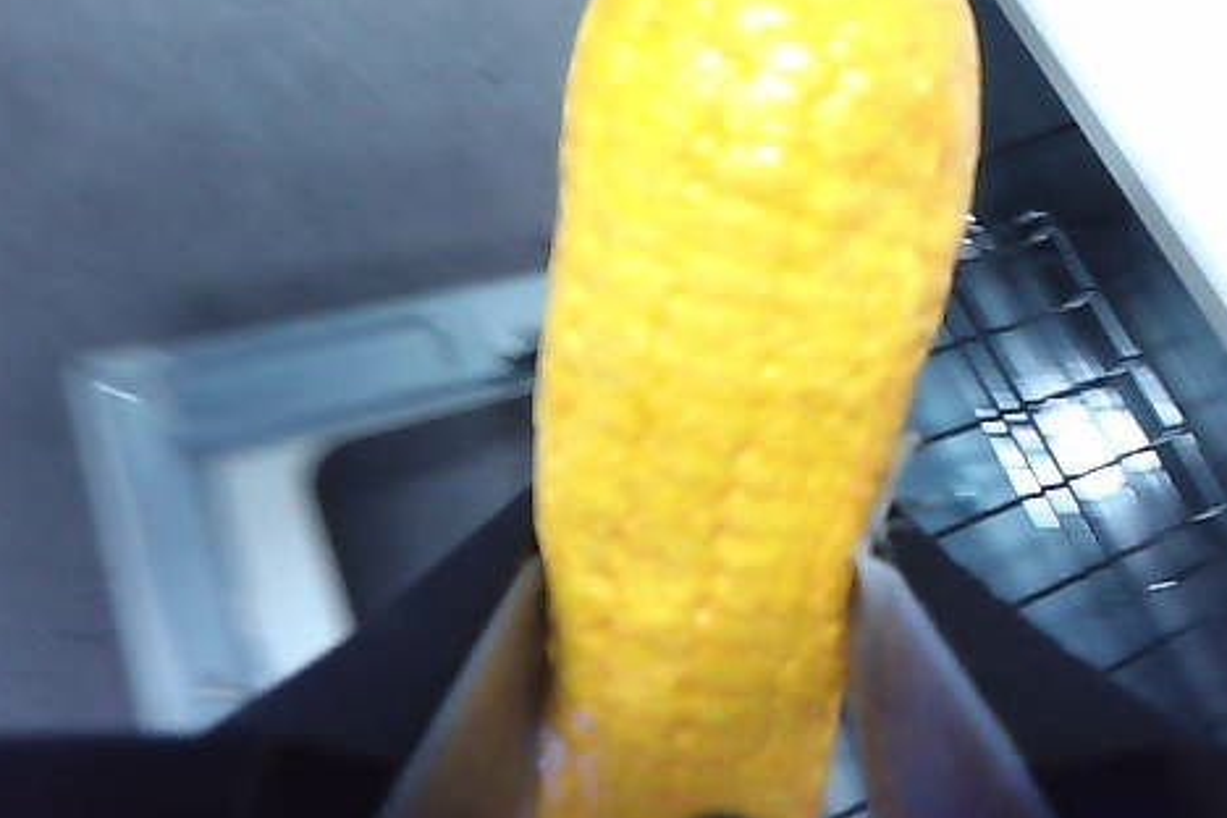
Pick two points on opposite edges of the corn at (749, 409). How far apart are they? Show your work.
Real span ~ 3.4 cm
Edges: (536, 388), (902, 425)
Apparent span = sqrt((902 - 536)**2 + (425 - 388)**2) = 368 px
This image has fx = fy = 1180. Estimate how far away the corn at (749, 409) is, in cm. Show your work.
Distance = focal length * real span / apparent span = 1180 * 3.4 / 368 = 10.9 cm
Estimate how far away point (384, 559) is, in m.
0.32
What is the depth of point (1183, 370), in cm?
38.3
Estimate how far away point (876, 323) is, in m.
0.10
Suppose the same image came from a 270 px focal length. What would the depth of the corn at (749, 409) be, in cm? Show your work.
Distance = focal length * real span / apparent span = 270 * 3.4 / 368 = 2.5 cm
